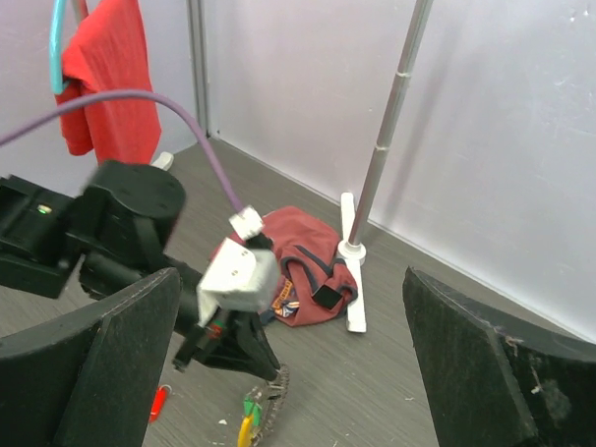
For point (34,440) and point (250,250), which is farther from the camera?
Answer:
point (250,250)
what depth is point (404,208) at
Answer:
82 centimeters
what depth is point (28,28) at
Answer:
68 centimeters
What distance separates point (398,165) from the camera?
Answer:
78 centimeters
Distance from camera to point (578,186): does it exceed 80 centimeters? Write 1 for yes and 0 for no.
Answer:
0
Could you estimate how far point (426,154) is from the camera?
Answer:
73 centimeters
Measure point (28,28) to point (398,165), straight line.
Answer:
72 centimeters
